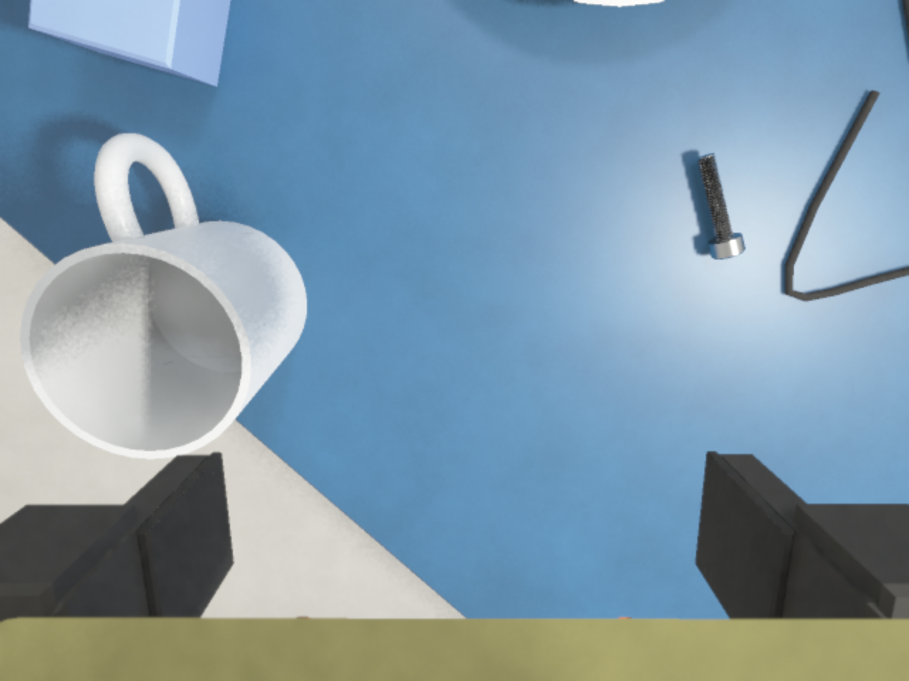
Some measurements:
wrist-cam vertical offset from the gripper axis to point (861, 6) = up by 0.138 metres
wrist-cam vertical offset from the gripper axis to the bolt at (719, 213) = up by 0.049 metres
wrist-cam vertical offset from the gripper axis to point (87, 195) = up by 0.058 metres
fingers to the bolt at (719, 213) forward along the approach axis = 0.177 metres
fingertip-to-bolt at (719, 213) lateral offset = right by 0.117 metres
fingertip-to-mug at (156, 324) distance = 0.229 metres
